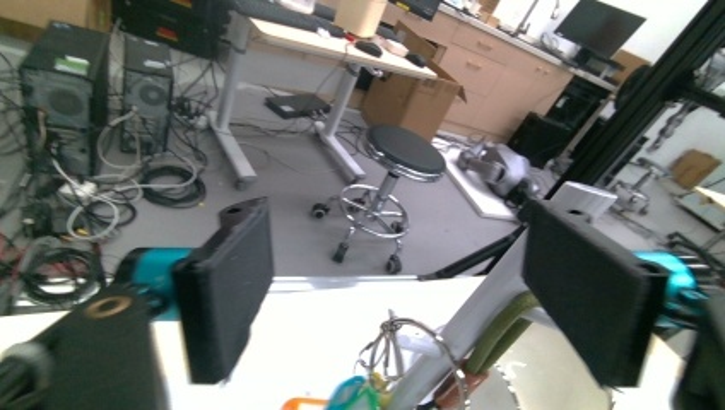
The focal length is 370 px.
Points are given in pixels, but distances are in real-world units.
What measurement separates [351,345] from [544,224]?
0.306 meters

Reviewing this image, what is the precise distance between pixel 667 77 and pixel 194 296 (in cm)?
141.4

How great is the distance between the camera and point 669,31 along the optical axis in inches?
132.40

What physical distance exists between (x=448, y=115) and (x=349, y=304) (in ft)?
9.048

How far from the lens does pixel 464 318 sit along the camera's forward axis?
20.4 cm

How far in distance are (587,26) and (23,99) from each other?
12.044 ft

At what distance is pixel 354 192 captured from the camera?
5.695 ft

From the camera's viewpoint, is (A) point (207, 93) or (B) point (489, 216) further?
(B) point (489, 216)

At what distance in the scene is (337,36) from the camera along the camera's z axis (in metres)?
1.369

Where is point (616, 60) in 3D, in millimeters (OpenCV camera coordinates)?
(2347, -1337, 3405)

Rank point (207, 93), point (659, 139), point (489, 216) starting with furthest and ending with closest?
point (659, 139) > point (489, 216) > point (207, 93)

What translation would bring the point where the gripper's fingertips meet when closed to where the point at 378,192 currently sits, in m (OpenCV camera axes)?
(0.053, -0.057, 1.332)

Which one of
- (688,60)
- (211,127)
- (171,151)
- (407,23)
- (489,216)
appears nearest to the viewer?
(688,60)

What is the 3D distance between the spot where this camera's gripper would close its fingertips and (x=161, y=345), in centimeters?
27.6

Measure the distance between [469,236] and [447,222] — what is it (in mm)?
131

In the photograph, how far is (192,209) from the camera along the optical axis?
130.9 centimetres

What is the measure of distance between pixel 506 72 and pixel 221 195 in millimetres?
2386

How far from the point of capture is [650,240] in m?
2.984

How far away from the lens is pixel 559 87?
3.095 metres

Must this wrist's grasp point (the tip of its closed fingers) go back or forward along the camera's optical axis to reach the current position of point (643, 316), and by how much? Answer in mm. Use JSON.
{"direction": "back", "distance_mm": 49}

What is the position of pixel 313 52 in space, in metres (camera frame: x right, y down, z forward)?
(-0.159, -0.497, 1.202)

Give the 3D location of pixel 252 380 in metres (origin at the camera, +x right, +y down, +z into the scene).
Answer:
(-0.090, 0.142, 0.300)

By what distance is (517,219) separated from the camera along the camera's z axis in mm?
2220

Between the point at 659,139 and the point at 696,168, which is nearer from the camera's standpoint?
the point at 659,139

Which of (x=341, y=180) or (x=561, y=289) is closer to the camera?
(x=561, y=289)

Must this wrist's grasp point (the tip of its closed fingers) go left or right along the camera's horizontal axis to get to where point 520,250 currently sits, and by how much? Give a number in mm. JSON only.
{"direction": "right", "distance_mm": 66}

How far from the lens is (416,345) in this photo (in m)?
0.195
